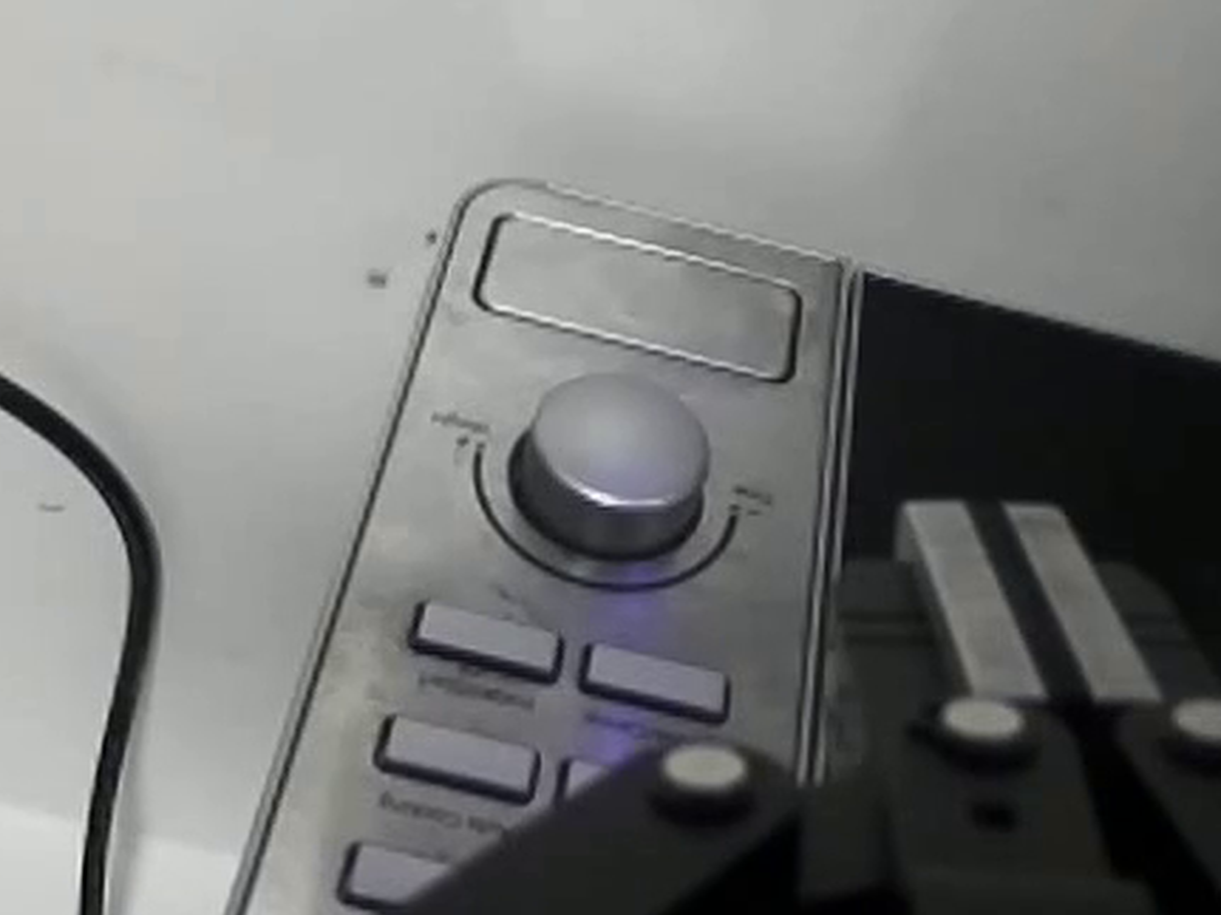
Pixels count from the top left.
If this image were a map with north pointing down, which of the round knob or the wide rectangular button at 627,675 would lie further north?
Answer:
the wide rectangular button
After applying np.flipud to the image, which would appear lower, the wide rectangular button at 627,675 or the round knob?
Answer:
the round knob
